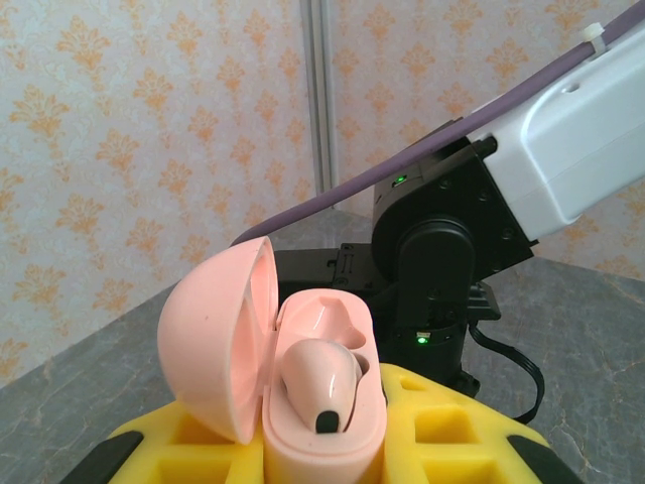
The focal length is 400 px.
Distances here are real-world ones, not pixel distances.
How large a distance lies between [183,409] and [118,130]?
1.726ft

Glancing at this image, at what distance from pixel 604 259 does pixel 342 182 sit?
498 mm

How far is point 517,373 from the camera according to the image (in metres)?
0.43

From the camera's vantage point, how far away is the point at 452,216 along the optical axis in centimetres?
17.3

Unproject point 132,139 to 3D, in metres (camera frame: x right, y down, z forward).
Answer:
(-0.247, -0.138, 0.526)

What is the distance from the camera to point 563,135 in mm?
155

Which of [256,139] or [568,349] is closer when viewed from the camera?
[568,349]

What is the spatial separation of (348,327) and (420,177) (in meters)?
0.11

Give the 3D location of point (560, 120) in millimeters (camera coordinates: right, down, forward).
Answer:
(95, -48, 153)

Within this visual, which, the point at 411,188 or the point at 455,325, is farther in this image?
the point at 455,325

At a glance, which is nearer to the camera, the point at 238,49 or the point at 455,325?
the point at 455,325

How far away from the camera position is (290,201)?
82.6 centimetres

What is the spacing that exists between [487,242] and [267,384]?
13.8cm

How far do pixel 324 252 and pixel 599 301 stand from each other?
46.6cm

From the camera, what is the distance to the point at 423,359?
0.22 m

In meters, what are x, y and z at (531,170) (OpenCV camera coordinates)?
(0.087, -0.029, 0.160)

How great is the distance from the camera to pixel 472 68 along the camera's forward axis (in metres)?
0.62

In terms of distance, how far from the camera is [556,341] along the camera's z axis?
46.4 cm

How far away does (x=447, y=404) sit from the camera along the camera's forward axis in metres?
0.07

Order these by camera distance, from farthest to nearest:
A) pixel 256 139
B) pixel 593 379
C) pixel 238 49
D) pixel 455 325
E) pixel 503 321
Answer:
pixel 256 139
pixel 238 49
pixel 503 321
pixel 593 379
pixel 455 325

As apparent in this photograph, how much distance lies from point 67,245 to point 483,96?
0.64 m

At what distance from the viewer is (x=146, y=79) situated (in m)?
0.52

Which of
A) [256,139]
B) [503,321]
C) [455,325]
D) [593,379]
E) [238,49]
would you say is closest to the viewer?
[455,325]
